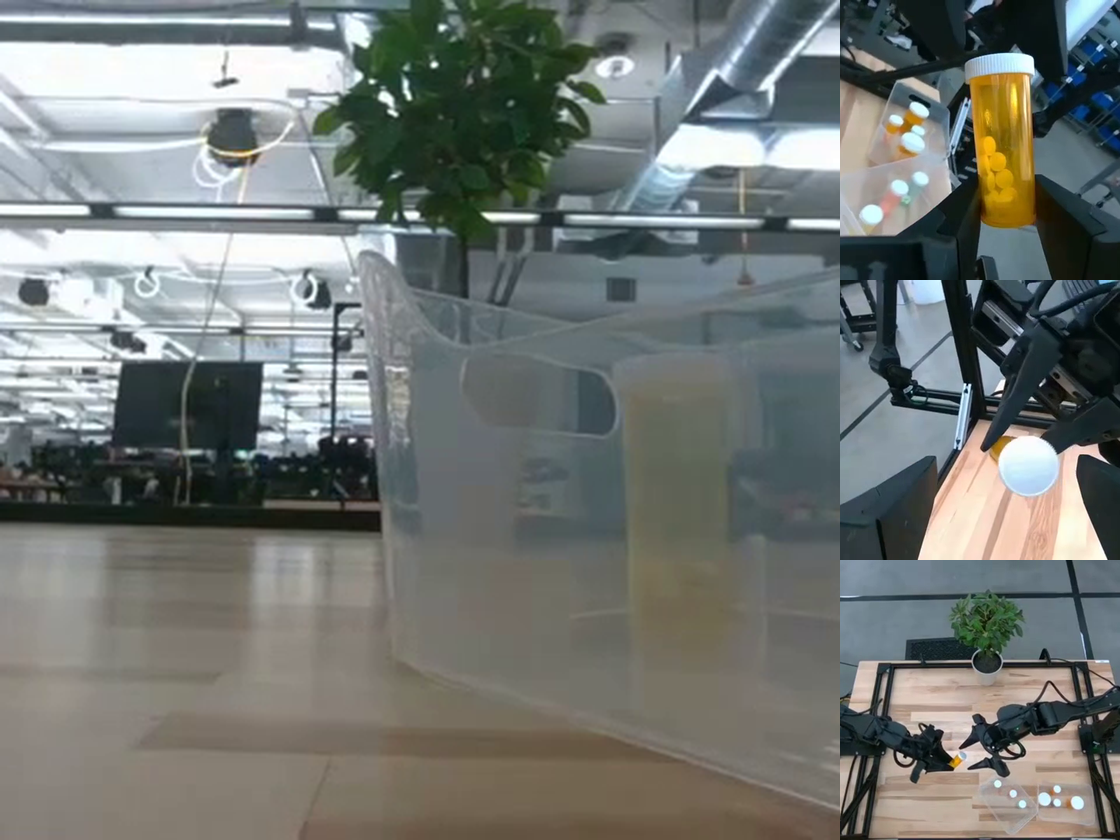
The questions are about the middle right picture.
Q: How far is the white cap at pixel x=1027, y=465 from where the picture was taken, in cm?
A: 11.2
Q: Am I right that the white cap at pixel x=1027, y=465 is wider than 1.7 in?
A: No
